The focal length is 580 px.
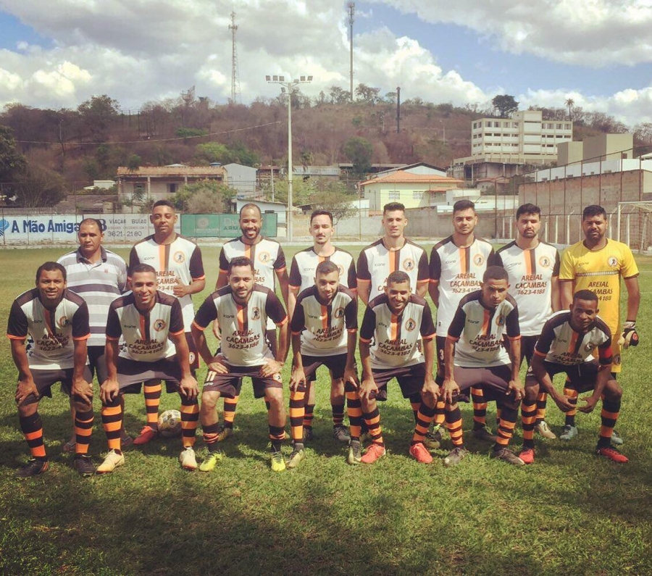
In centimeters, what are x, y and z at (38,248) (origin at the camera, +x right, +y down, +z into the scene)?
(-1720, -234, 3453)

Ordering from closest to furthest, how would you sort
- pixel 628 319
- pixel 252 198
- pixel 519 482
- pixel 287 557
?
pixel 287 557, pixel 519 482, pixel 628 319, pixel 252 198

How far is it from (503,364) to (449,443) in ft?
3.32

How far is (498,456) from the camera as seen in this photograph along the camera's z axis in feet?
17.3

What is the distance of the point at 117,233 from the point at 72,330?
3513cm

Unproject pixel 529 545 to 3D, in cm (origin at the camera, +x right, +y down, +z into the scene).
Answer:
(136, 172, 386)

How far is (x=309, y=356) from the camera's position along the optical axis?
18.5ft

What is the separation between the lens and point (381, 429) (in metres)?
5.95

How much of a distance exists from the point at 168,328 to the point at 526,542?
3408mm

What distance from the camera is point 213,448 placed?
5.32 metres

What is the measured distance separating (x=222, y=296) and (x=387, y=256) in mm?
1806

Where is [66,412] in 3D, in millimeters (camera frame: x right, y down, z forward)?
(-3025, 1451, 6734)

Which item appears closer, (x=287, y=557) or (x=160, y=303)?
(x=287, y=557)

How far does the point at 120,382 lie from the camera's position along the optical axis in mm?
5258

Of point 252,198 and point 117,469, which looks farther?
point 252,198

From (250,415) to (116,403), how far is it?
179 cm

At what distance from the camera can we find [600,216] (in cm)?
561

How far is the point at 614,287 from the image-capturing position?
5699 mm

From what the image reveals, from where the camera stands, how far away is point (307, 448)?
5.59 m

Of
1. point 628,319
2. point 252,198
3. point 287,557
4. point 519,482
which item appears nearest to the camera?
point 287,557

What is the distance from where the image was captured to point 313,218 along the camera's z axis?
606 cm

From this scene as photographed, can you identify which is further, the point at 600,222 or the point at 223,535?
the point at 600,222

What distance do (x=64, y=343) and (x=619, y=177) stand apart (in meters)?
35.7
